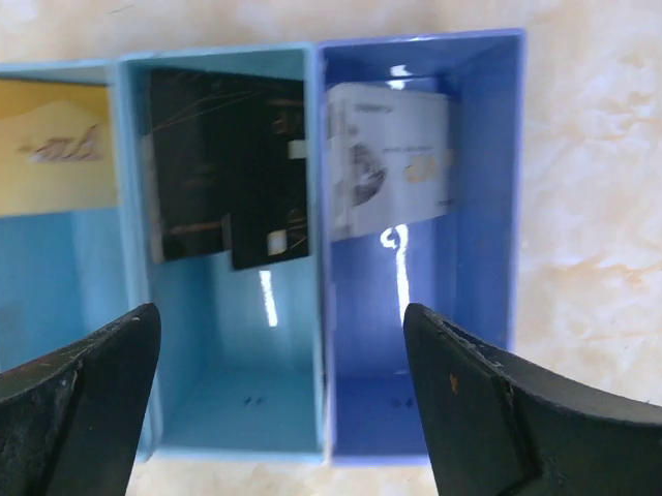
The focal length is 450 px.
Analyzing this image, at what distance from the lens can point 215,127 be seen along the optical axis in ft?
0.636

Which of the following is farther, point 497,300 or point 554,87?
point 554,87

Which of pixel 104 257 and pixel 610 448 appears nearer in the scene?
pixel 610 448

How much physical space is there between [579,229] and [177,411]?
0.748ft

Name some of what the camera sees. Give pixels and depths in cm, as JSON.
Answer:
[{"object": "white card", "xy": [389, 158], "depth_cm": 19.5}, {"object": "black card", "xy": [224, 163], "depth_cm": 19.9}, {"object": "gold card", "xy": [39, 143], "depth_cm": 18.4}]

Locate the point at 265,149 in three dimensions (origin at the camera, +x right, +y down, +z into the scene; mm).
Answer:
(-32, -47, 211)

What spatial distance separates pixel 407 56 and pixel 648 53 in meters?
0.135

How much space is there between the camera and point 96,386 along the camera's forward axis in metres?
0.093

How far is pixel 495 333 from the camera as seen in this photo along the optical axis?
0.644 feet

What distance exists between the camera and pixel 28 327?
8.38 inches

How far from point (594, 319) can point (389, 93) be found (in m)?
0.172

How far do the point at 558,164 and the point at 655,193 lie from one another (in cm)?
5.2

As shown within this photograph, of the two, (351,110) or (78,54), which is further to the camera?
(78,54)

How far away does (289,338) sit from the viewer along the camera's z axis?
25.5 cm

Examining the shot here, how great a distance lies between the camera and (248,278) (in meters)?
0.251

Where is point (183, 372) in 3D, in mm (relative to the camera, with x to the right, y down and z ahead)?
(-76, 64, 224)

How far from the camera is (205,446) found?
18.9 cm

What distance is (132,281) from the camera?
181 mm
